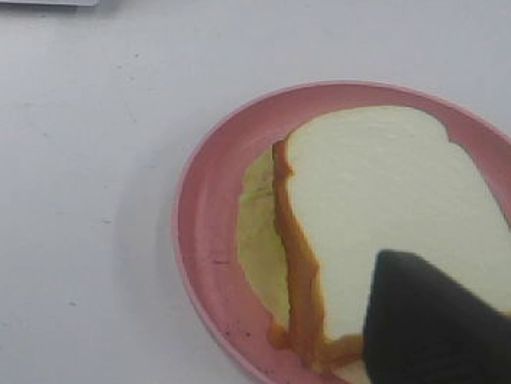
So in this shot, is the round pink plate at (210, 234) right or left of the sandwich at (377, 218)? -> Left.
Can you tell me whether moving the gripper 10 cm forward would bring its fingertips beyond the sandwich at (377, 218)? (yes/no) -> No.
